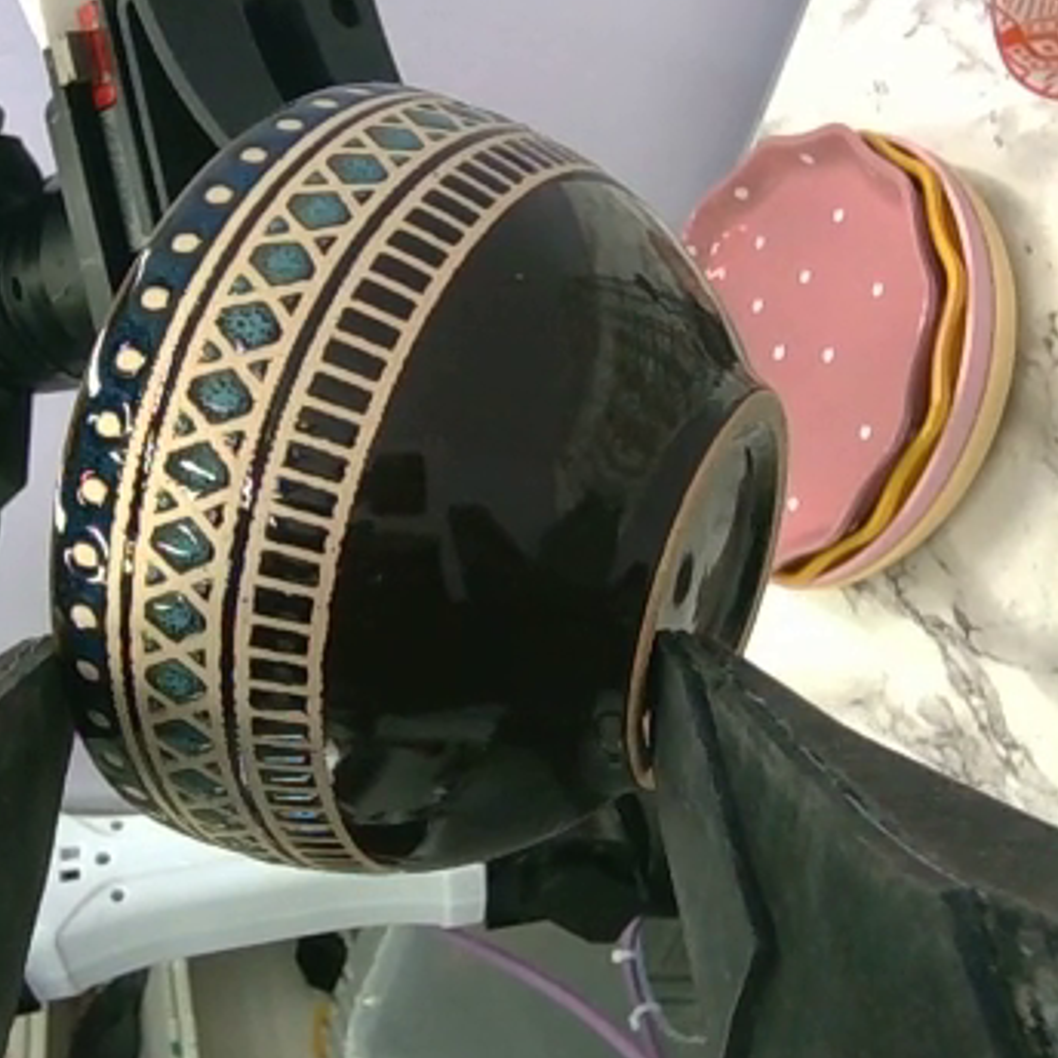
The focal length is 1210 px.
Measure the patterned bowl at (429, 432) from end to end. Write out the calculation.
True size ≈ 8.9 cm
Edges: (297, 864), (539, 138)
Apparent size = √((539 − 297)² + (864 − 138)²) = 765 px
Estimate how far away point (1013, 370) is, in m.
0.475
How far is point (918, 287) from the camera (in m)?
0.460
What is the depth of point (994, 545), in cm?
47.1
